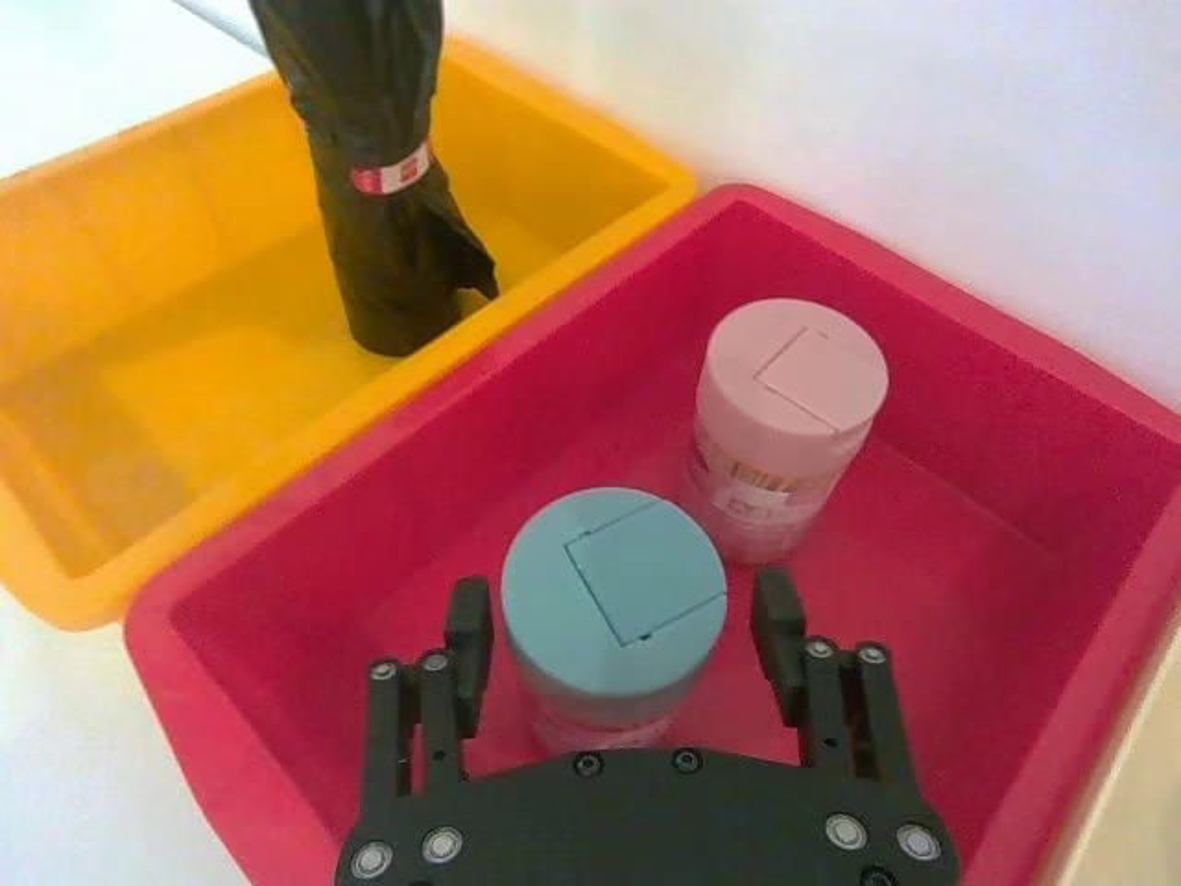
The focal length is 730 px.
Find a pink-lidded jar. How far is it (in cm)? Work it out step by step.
Position in the image: (794, 386)
Edges: (698, 397), (848, 465)
Size in the image = sqrt((848 - 698)**2 + (465 - 397)**2) = 165 px
Actual size ~ 4.6 cm
Depth = focal length * actual size / size in the image = 730 * 4.6 / 165 = 20.4 cm
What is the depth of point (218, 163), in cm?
29.6
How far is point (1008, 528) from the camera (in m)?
0.255
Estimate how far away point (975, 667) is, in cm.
22.7
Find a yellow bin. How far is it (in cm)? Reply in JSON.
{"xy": [181, 364], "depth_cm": 29.5}
